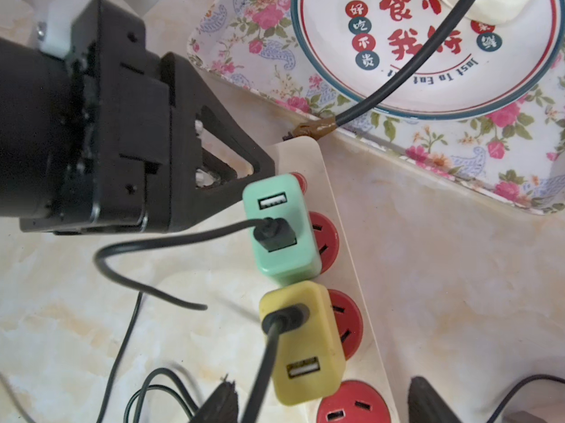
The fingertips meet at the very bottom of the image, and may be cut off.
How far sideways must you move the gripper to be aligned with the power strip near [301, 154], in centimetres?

1.5 cm left

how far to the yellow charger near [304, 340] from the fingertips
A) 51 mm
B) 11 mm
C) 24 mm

C) 24 mm

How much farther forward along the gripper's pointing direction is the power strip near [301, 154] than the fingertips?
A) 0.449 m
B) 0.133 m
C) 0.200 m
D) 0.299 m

B) 0.133 m

